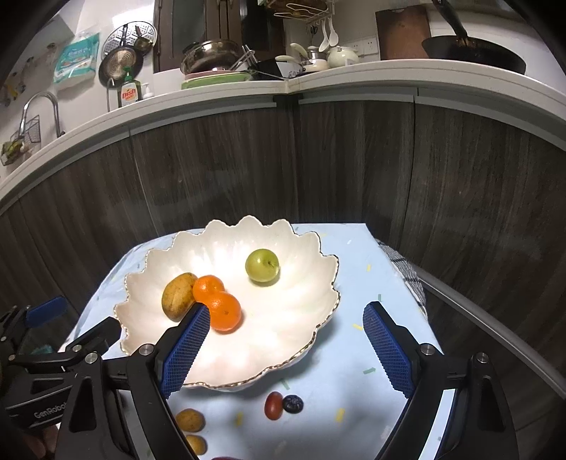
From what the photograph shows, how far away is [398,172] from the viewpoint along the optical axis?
0.352 meters

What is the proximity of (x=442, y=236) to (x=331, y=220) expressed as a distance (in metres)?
0.318

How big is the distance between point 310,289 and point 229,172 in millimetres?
414

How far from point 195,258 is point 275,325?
0.594ft

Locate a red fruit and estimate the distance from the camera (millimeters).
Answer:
(274, 405), 163 millimeters

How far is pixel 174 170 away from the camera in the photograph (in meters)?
0.469

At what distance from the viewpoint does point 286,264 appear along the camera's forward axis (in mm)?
325

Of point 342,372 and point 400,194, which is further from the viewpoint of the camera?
point 400,194

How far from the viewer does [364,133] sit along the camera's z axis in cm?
38.3

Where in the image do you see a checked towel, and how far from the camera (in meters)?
(406, 276), 0.307 meters

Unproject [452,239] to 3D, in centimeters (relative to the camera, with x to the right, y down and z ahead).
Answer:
(28.6, -0.7, 29.6)

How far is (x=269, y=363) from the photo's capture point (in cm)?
19.5

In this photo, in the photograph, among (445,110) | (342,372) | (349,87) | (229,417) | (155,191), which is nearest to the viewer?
(229,417)

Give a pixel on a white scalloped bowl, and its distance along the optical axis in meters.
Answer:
[304,304], 0.267 meters

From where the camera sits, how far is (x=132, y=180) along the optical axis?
0.417 meters

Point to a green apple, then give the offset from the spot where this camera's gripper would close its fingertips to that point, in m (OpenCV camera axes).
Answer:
(263,264), offset (-0.032, -0.008, 0.161)

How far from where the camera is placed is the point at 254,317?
26.8 centimetres

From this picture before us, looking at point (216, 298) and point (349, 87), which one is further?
point (349, 87)

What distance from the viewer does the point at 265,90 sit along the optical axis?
0.470m

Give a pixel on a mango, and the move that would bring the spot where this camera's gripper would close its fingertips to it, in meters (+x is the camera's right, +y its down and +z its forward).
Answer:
[176,295], offset (-0.149, 0.033, 0.132)

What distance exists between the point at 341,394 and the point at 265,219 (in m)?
0.568

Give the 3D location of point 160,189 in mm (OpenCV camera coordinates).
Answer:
(-315, -137, 469)

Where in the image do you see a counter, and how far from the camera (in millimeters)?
[318, 84], 399 millimeters
